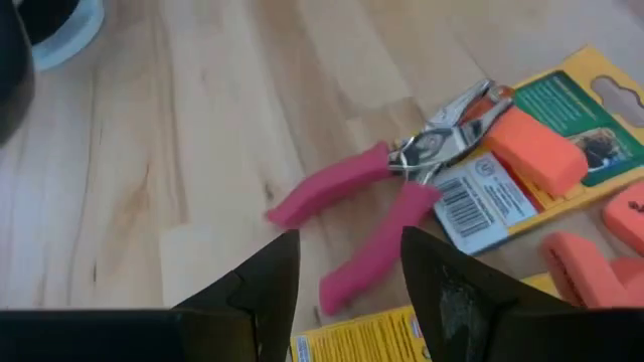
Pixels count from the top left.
**When the eraser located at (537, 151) is dragged toward the photo's centre, which side of it trails, left or right?
(A) left
(B) right**
B

**If this image were split down the middle into two tiles, which tile would hold the eraser, right or left?
(A) left
(B) right**
B

